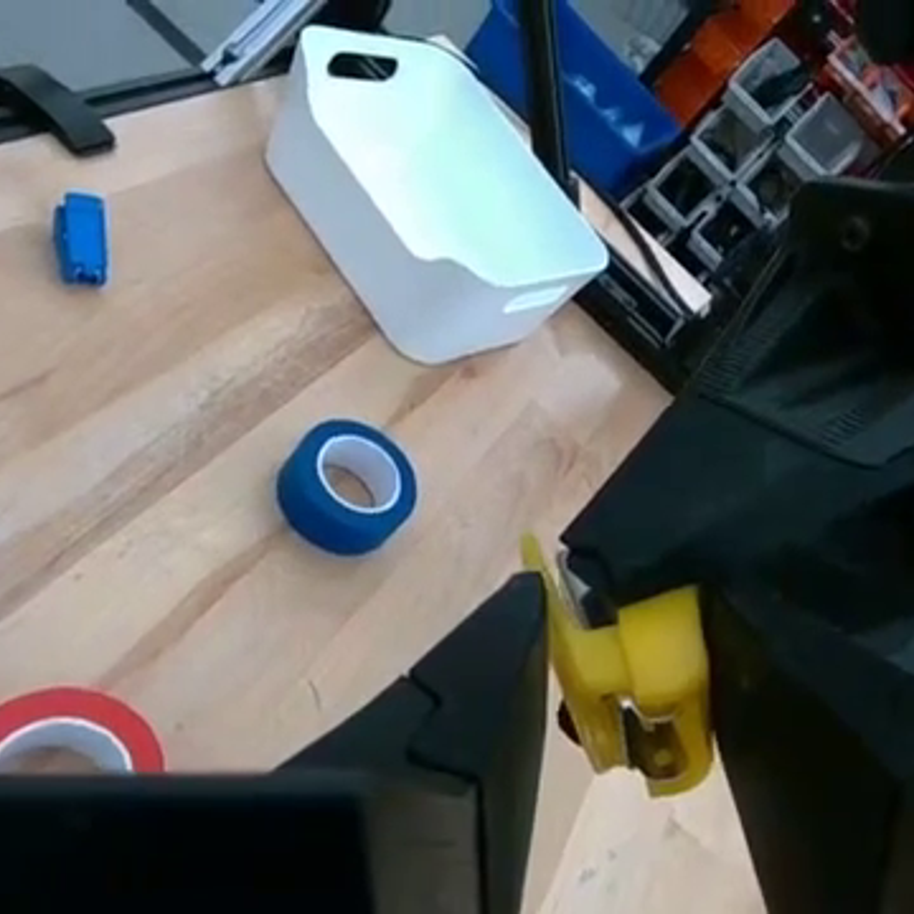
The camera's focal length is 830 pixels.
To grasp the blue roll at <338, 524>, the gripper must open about 60 mm.
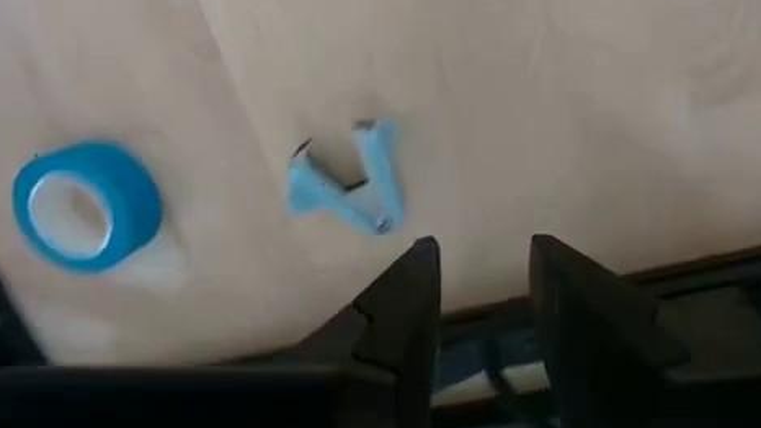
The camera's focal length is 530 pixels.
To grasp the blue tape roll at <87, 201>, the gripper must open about 65 mm.
